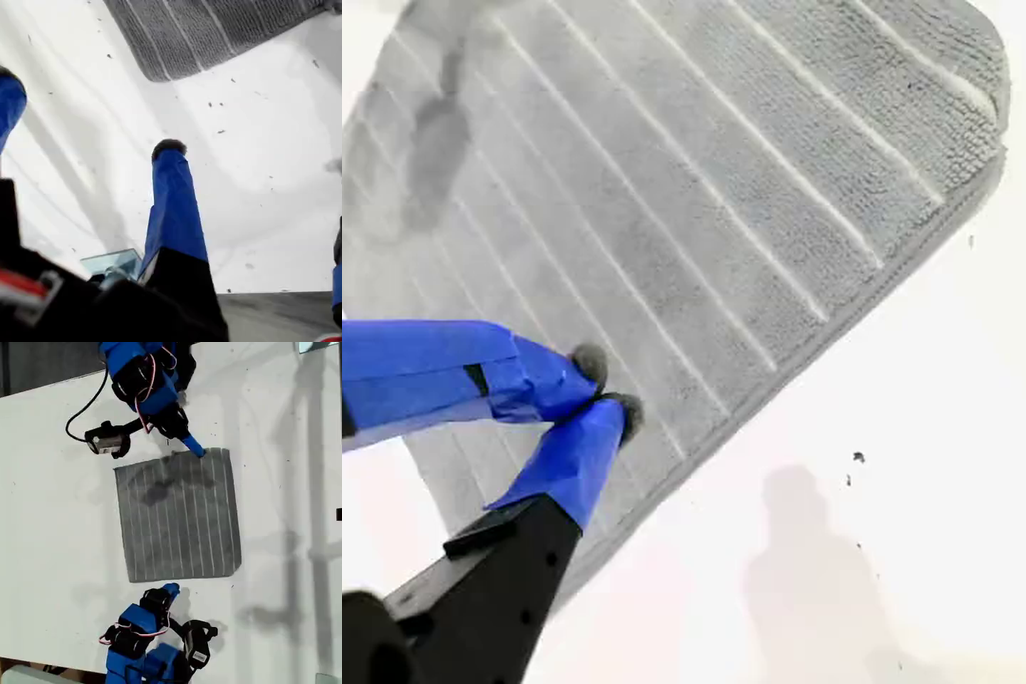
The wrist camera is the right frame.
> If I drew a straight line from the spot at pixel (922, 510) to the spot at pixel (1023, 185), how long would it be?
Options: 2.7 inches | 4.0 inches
4.0 inches
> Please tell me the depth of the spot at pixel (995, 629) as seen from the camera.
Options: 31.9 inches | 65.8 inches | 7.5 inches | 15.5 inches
7.5 inches
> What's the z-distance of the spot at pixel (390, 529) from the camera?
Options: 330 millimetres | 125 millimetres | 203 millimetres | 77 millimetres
330 millimetres
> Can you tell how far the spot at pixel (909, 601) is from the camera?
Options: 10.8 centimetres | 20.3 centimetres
20.3 centimetres
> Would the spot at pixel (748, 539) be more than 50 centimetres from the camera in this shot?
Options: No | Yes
No
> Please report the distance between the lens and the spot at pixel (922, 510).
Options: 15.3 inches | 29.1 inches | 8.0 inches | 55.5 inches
8.0 inches
